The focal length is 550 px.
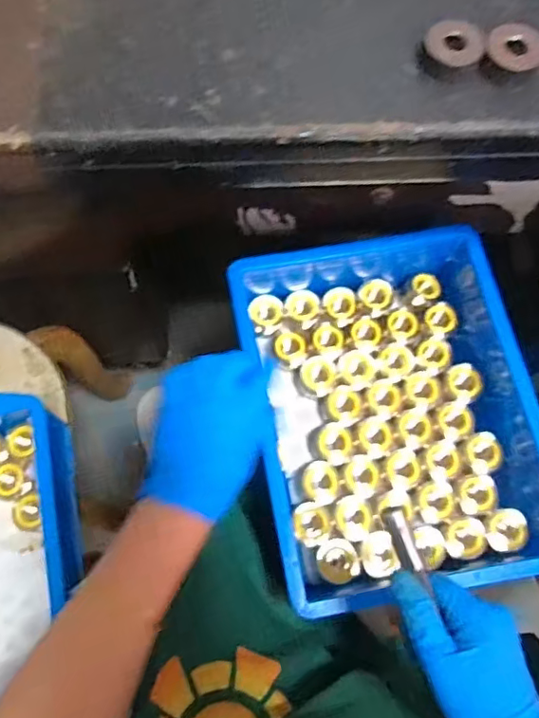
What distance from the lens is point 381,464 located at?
563 millimetres

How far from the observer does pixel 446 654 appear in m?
0.321

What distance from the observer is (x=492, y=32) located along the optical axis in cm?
39.2

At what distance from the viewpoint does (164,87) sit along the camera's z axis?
38.5 cm

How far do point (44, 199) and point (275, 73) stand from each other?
1.487 ft

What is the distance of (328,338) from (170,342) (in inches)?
16.01

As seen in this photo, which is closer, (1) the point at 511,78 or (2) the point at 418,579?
(2) the point at 418,579

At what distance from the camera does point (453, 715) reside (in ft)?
1.038

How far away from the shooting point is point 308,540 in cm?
53.4

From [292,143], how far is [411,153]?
0.276 ft

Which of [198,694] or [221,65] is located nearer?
[221,65]

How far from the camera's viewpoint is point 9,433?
55.8 cm

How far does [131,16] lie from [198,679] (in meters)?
0.513

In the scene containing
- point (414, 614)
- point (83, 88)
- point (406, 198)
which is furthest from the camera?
point (406, 198)

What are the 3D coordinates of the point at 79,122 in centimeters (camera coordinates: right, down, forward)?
(-13.0, -16.0, 37.2)

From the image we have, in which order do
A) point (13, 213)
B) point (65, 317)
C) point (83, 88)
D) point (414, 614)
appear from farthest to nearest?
point (65, 317) > point (13, 213) > point (83, 88) > point (414, 614)

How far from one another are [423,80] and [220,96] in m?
0.143

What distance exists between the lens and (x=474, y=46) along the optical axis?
0.388 metres

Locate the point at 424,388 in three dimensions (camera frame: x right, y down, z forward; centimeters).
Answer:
(16.4, 3.2, 58.9)

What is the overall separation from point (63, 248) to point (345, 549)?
0.557 metres

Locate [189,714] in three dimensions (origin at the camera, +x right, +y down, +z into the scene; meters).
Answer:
(-0.064, 0.284, 0.426)

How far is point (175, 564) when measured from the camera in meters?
0.371
